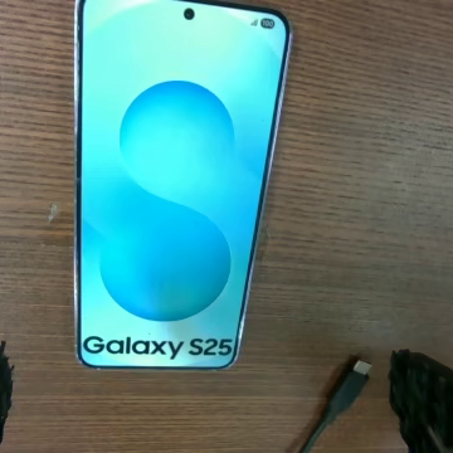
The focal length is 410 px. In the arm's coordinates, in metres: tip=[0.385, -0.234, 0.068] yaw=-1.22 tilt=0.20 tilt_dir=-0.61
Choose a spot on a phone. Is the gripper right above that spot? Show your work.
Phone: at (180, 73)
Going straight down, the gripper lands at: (177, 254)
Error right in the picture ≈ 0.002 m
Error up in the picture ≈ 0.066 m
Picture right, in the arm's axes = (cos(yaw), sin(yaw)) = (cos(-1.22), sin(-1.22)) = (0.344, -0.939)
Picture up, in the arm's axes = (-sin(yaw), cos(yaw)) = (0.939, 0.344)
Move = error right × picture right + error up × picture up = 0.002 × (0.344, -0.939) + 0.066 × (0.939, 0.344) = (0.063, 0.021) m
Target = tip + move = (0.385, -0.234) + (0.063, 0.021) = (0.448, -0.213) m
Distance to move = √(0.063² + 0.021²) = 0.066 m
Lined up (within 0.02 m)? 0.066 ≥ 0.02, so no
